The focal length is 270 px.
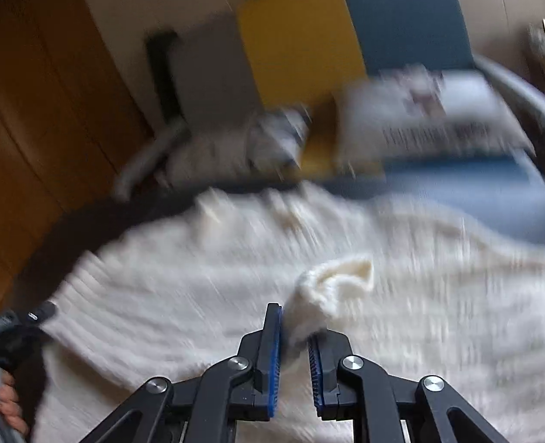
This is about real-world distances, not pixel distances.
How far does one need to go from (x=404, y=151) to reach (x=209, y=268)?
53.7 cm

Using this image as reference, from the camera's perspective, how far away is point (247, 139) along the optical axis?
0.735 m

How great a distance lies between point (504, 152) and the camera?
17.74 inches

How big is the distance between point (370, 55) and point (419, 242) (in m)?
0.748

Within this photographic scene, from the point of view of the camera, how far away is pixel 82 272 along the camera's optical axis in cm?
29.2

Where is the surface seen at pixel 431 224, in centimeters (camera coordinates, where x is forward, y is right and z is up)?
(19.8, 13.5, 0.0)

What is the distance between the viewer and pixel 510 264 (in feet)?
0.461

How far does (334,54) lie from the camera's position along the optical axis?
71.8 cm

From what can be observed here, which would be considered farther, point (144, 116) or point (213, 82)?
point (144, 116)

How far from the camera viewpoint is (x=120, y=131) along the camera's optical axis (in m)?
1.292

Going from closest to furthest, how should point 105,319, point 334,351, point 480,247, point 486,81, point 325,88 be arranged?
point 334,351 → point 480,247 → point 105,319 → point 486,81 → point 325,88

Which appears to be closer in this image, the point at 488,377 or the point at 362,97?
the point at 488,377

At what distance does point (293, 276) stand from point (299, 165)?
0.549 m

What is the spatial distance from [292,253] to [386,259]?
80 mm

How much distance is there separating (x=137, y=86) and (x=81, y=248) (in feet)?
3.983

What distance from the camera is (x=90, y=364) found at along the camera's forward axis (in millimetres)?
185

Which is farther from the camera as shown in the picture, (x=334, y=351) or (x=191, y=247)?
(x=191, y=247)

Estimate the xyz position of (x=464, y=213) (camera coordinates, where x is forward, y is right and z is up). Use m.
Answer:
(0.208, 0.185, 0.012)

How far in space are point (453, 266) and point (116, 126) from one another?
5.309 feet

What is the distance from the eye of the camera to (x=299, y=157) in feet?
2.464

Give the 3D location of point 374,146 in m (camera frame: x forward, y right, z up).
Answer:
(0.597, 0.243, 0.186)

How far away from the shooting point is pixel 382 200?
0.829ft

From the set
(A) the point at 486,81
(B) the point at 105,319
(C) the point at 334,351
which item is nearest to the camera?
(C) the point at 334,351
